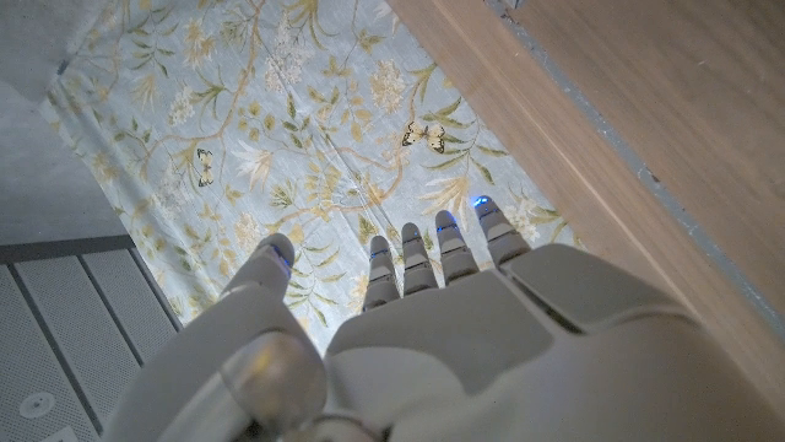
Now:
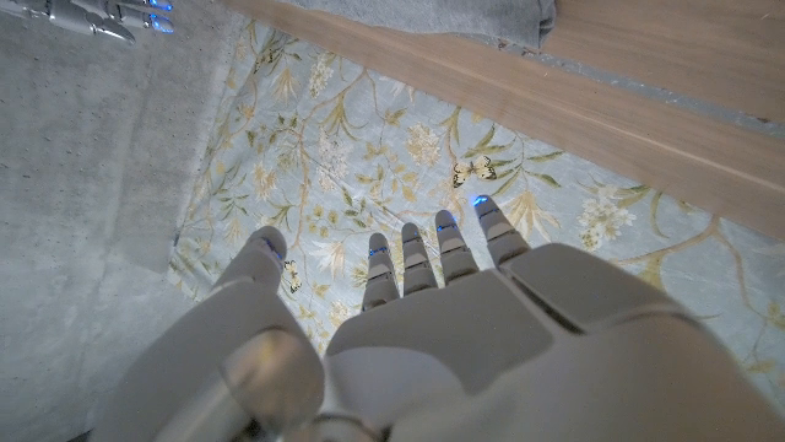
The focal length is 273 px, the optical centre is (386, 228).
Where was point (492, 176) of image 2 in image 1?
[440, 149]
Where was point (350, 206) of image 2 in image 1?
[291, 119]
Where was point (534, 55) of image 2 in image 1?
[512, 24]
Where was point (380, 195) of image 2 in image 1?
[327, 121]
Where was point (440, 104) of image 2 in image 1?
[419, 51]
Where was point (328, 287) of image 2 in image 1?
[241, 195]
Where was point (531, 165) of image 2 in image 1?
[477, 153]
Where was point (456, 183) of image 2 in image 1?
[406, 141]
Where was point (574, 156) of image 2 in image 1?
[515, 162]
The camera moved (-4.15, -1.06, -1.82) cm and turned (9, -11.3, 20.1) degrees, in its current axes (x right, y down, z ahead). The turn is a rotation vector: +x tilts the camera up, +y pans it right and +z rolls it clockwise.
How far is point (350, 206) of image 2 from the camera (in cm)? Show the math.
In image 1: (291, 119)
Lens distortion: small, but non-square pixels can throw off triangulation
Depth by eye ≈ 66.4 cm
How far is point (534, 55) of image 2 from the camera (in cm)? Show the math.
In image 1: (512, 24)
Lens distortion: small, but non-square pixels can throw off triangulation
Depth by eye ≈ 26.3 cm
